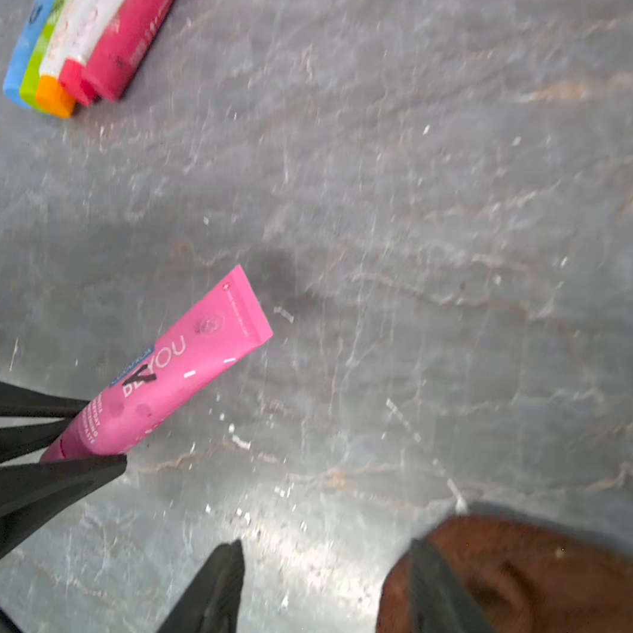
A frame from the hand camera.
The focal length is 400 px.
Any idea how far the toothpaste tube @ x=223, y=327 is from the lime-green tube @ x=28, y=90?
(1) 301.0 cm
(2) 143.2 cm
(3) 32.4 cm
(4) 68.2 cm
3
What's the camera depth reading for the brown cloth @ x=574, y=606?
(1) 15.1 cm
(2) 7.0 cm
1
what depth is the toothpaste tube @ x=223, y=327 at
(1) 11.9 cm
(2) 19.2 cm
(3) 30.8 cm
2
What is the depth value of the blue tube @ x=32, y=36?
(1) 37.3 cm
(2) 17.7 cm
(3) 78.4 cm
1
